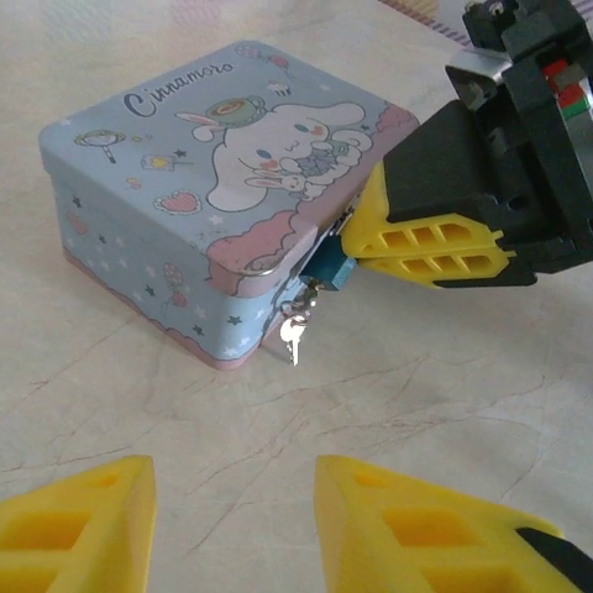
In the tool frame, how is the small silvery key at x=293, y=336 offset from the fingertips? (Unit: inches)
1.2 right, 2.1 down, 5.7 forward
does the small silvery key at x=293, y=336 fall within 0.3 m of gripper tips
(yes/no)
yes
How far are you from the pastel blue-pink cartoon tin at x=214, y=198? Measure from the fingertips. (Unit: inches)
5.4
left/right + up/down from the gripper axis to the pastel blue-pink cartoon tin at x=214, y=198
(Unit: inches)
0.3 left, 0.8 up
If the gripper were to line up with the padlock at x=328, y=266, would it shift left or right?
right
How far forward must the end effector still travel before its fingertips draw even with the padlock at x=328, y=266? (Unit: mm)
130
